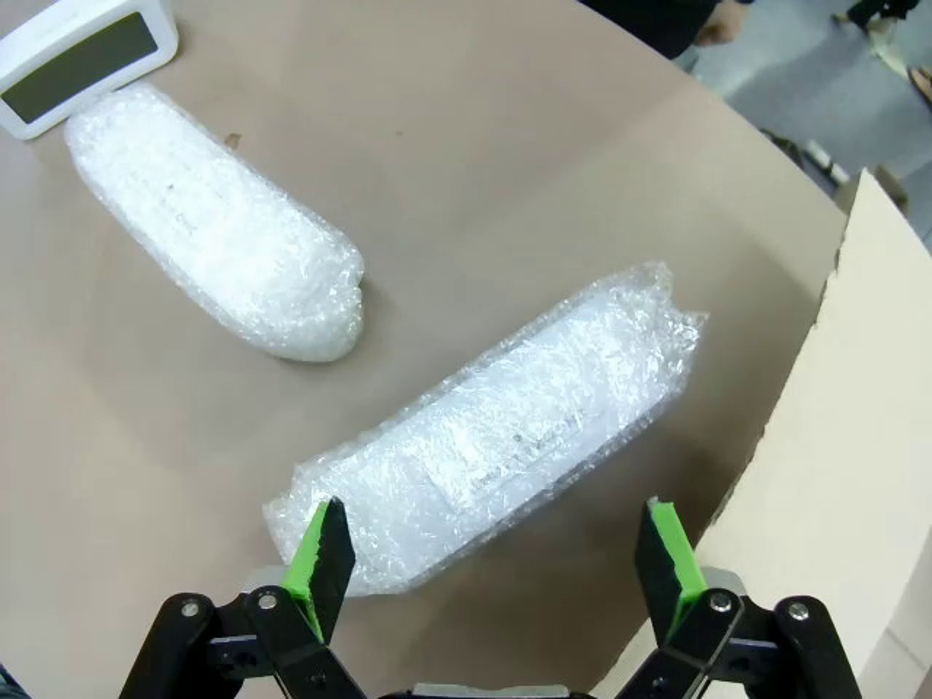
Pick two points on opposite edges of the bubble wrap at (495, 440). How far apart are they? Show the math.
Actual span: about 5.4 cm
Opposite edges: (454, 374), (535, 505)
Apparent span = sqrt((535 - 454)^2 + (505 - 374)^2) = 154 px
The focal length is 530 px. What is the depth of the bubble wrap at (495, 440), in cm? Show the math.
Distance = focal length * actual span / apparent span = 530 * 5.4 / 154 = 18.6 cm
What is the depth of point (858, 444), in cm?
14.5
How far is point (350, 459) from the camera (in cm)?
16.9
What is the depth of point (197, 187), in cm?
18.1
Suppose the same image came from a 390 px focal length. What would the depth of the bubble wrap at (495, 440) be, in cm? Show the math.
Distance = focal length * actual span / apparent span = 390 * 5.4 / 154 = 13.7 cm
